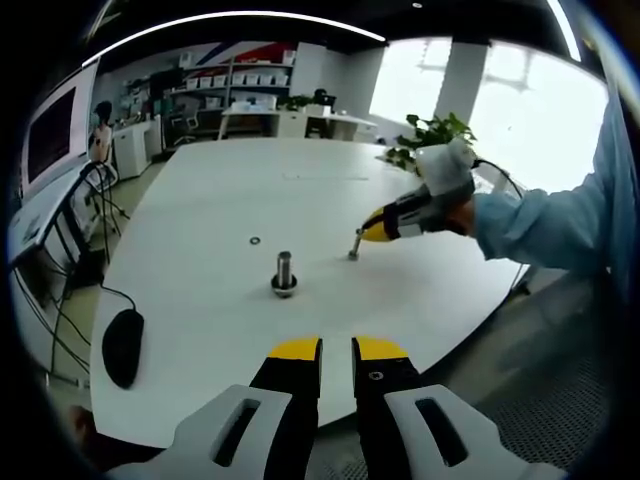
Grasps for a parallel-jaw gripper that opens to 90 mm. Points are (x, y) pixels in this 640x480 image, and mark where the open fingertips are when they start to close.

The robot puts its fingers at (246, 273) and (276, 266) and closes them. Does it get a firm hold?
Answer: No

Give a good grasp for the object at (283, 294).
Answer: [[268, 276], [299, 271]]

